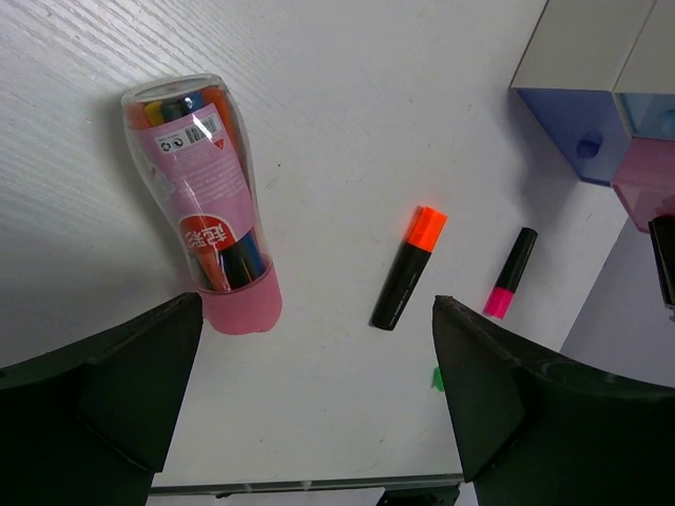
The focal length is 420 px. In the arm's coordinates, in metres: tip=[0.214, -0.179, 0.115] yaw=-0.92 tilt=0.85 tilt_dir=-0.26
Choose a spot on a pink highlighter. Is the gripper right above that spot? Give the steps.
Pink highlighter: pixel (502, 294)
Going straight down, the gripper lands at: (231, 254)
Offset right in the image ≈ 0.324 m
Offset up in the image ≈ -0.144 m
Image right, in the arm's axes = (cos(yaw), sin(yaw)) = (cos(-0.92), sin(-0.92)) = (0.606, -0.796)
Image up, in the arm's axes = (-sin(yaw), cos(yaw)) = (0.796, 0.606)
Move = offset right × image right + offset up × image up = 0.324 × (0.606, -0.796) + (-0.144) × (0.796, 0.606) = (0.082, -0.345) m
Goal = tip + move = (0.214, -0.179) + (0.082, -0.345) = (0.296, -0.524) m
Length of the move = √(0.082² + (-0.345)²) = 0.355 m
Lined up (within 0.02 m)? 0.355 ≥ 0.02, so no
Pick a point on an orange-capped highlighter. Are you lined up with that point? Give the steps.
Orange-capped highlighter: pixel (413, 255)
Going straight down, the gripper lands at: (231, 254)
Offset right in the image ≈ 0.165 m
Offset up in the image ≈ -0.054 m
Image right, in the arm's axes = (cos(yaw), sin(yaw)) = (cos(-0.92), sin(-0.92)) = (0.606, -0.796)
Image up, in the arm's axes = (-sin(yaw), cos(yaw)) = (0.796, 0.606)
Move = offset right × image right + offset up × image up = 0.165 × (0.606, -0.796) + (-0.054) × (0.796, 0.606) = (0.057, -0.164) m
Goal = tip + move = (0.214, -0.179) + (0.057, -0.164) = (0.271, -0.343) m
Length of the move = √(0.057² + (-0.164)²) = 0.174 m
Lined up (within 0.02 m)? 0.174 ≥ 0.02, so no
